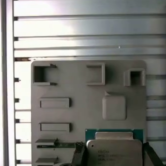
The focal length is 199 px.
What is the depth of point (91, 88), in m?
0.374
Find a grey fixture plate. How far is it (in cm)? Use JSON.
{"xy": [66, 84], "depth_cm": 37.5}
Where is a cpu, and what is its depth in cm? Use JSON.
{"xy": [114, 162], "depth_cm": 14.9}
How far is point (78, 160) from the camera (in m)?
0.129
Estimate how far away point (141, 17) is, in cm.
38.0
